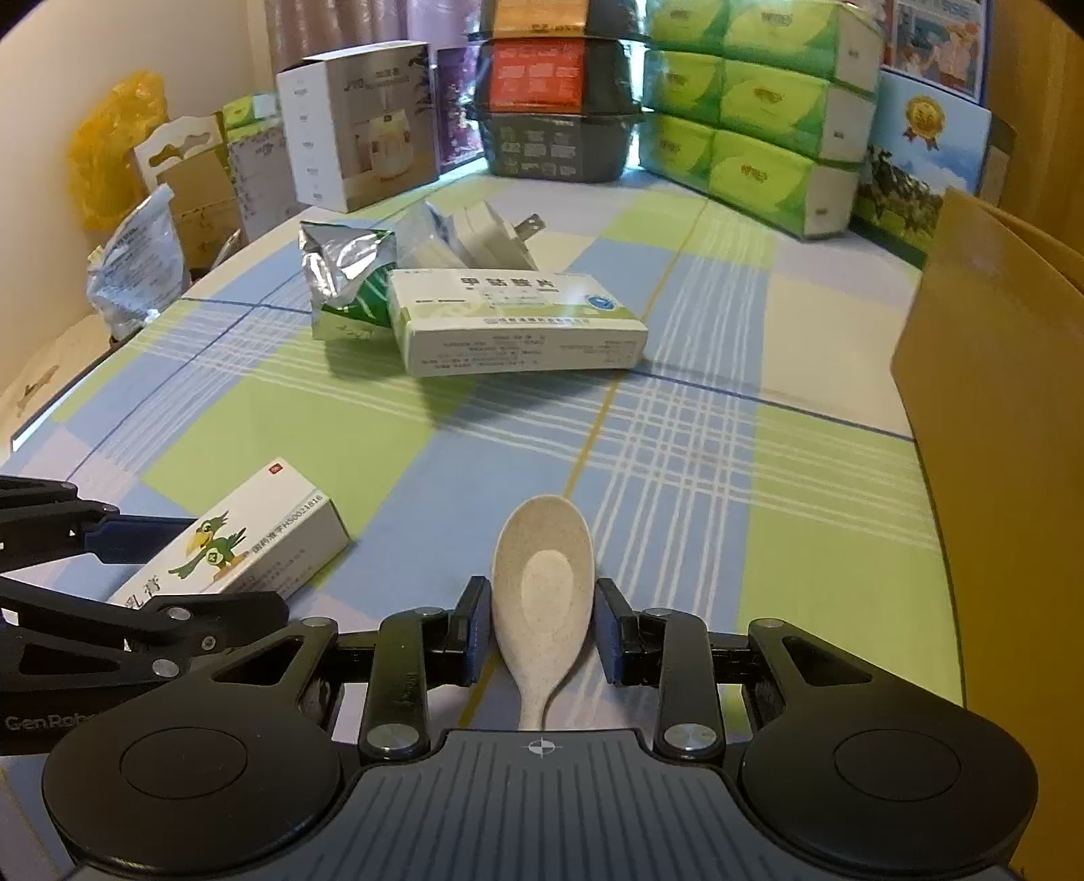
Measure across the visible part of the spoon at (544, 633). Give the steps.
Physical span ~ 6.3 cm
Edges: (539, 495), (548, 709)
Span in pixels = sqrt((548 - 539)**2 + (709 - 495)**2) = 214 px
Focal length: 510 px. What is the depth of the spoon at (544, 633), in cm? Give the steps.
Distance from the camera = focal length * physical span / span in pixels = 510 * 6.3 / 214 = 15.0 cm
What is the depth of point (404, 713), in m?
0.062
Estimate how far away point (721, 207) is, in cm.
46.5
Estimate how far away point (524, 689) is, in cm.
13.5
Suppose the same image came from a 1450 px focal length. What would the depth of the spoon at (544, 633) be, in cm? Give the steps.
Distance from the camera = focal length * physical span / span in pixels = 1450 * 6.3 / 214 = 42.7 cm
